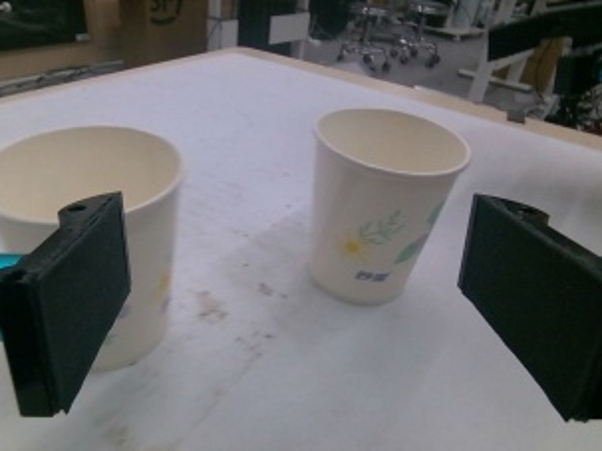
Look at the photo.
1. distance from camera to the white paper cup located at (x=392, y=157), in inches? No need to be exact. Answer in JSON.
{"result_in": 9}
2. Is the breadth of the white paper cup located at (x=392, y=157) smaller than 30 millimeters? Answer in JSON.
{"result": false}
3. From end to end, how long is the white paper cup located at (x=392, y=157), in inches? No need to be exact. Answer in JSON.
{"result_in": 4}
